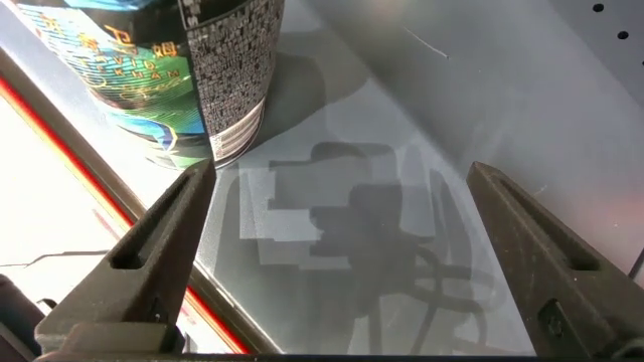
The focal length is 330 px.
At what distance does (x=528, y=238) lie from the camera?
0.282ft

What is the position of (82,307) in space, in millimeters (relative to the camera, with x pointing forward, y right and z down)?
(64, -47, 25)

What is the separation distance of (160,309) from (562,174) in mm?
258

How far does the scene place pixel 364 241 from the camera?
17.8 cm

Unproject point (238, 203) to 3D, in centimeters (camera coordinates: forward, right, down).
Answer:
(16.6, -4.1, 1.3)

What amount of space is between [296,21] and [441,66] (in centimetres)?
10.1

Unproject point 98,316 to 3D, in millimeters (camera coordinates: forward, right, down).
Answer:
(62, -42, 26)

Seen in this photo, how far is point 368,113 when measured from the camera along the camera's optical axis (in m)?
0.199

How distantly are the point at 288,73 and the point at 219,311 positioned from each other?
133mm

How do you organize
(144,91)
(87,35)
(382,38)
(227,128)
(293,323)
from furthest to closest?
(382,38) → (293,323) → (227,128) → (144,91) → (87,35)

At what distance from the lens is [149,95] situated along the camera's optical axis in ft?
0.276

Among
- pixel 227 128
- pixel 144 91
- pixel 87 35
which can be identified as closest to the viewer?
pixel 87 35

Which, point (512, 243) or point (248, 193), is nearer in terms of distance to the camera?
point (512, 243)

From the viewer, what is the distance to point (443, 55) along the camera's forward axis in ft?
0.743

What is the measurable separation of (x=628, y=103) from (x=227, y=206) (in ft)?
0.962

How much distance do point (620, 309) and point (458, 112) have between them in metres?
0.171

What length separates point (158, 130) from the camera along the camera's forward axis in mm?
107

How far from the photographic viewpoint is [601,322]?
0.209 ft

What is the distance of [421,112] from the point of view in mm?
210

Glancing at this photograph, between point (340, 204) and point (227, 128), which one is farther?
point (340, 204)

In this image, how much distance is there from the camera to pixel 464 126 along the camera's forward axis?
8.50 inches

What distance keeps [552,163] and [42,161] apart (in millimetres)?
304

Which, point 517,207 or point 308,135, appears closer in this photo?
point 517,207
